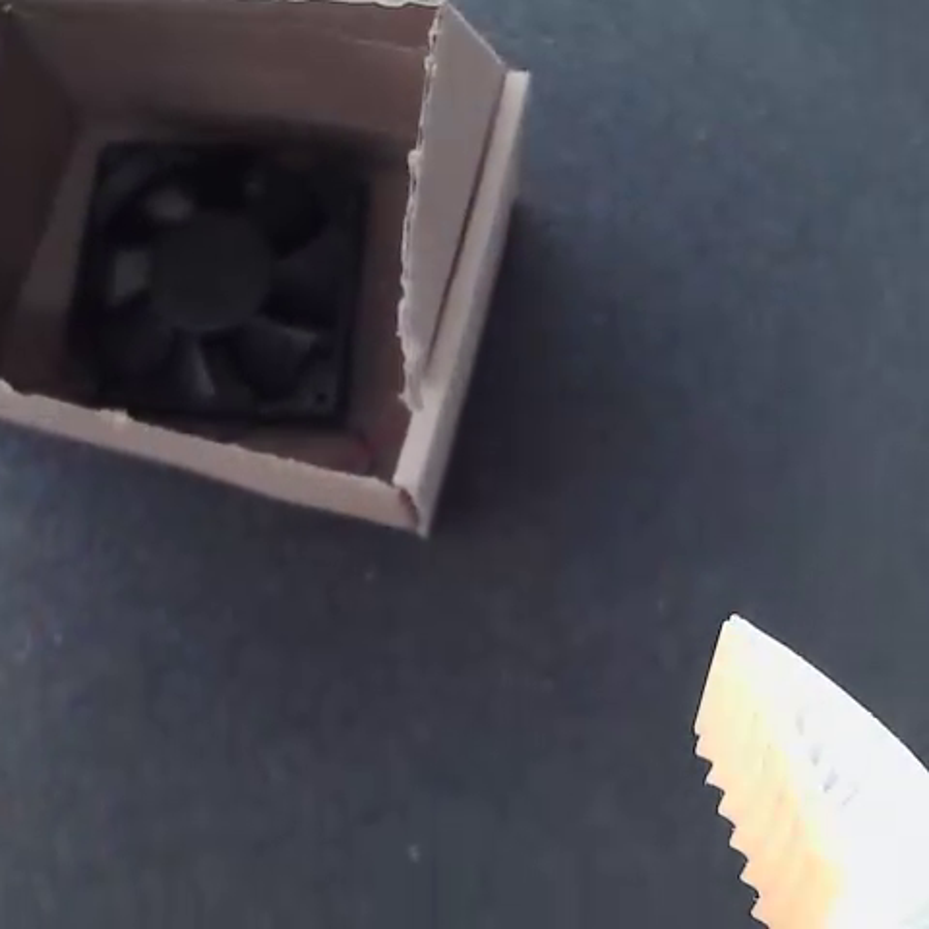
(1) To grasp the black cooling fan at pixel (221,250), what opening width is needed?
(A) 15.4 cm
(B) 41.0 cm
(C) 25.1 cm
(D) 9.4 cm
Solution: D
